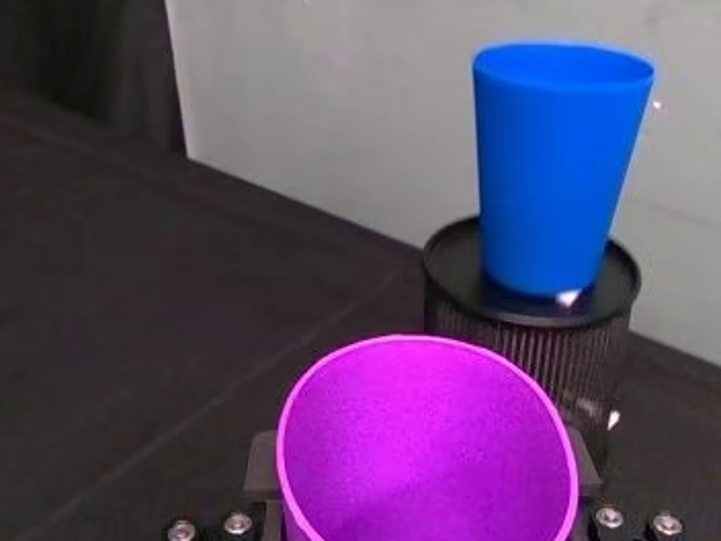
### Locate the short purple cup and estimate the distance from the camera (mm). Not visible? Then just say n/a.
(422, 494), 178mm

